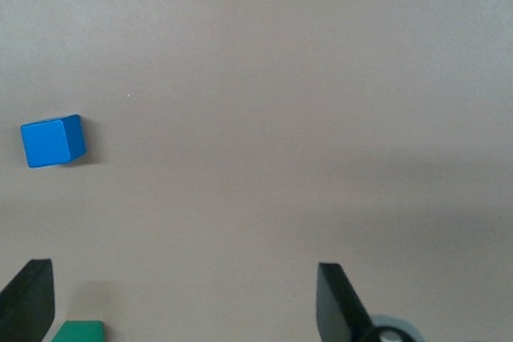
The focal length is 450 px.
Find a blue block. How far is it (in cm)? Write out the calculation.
Position in the image: (52, 142)
Edge pixels: (25, 147), (83, 136)
Apparent span = sqrt((83 - 25)^2 + (147 - 136)^2) = 59 px
Real span ≈ 6.5 cm
Distance from the camera = focal length * real span / apparent span = 450 * 6.5 / 59 = 49.6 cm
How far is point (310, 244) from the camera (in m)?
0.539
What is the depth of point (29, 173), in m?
0.548
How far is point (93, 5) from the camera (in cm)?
52.3
